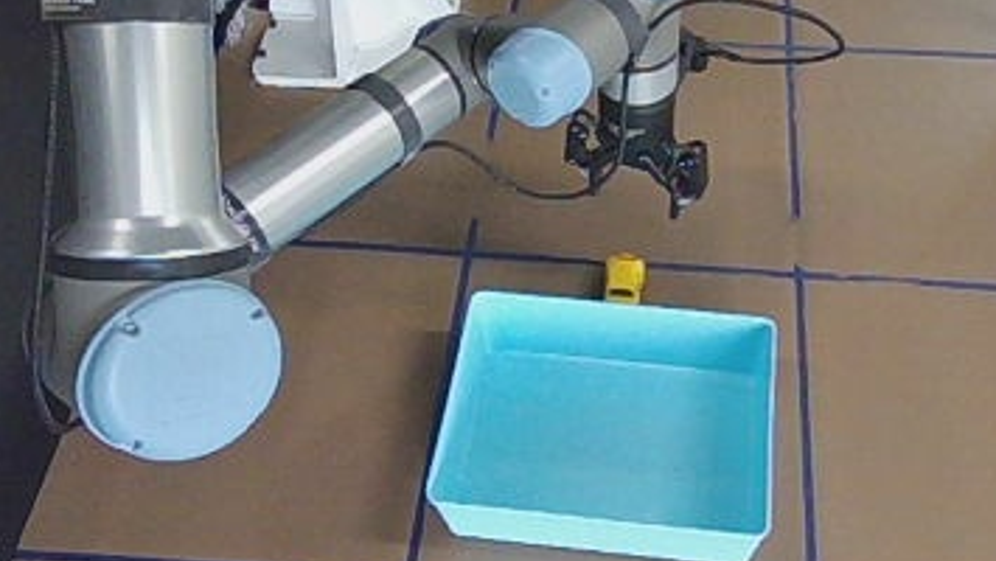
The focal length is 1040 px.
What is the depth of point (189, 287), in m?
0.60
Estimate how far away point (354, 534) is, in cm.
105.3
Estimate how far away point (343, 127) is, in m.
0.84
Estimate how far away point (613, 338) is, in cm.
114.8
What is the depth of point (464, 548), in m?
1.04
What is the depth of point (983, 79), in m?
1.43
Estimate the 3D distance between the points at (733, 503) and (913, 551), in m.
0.18
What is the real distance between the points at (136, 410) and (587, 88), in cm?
42.3
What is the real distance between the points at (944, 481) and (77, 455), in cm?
91.6
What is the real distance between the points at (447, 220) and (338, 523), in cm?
40.6
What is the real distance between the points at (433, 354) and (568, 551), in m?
0.28
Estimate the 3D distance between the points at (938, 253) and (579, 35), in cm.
62.6
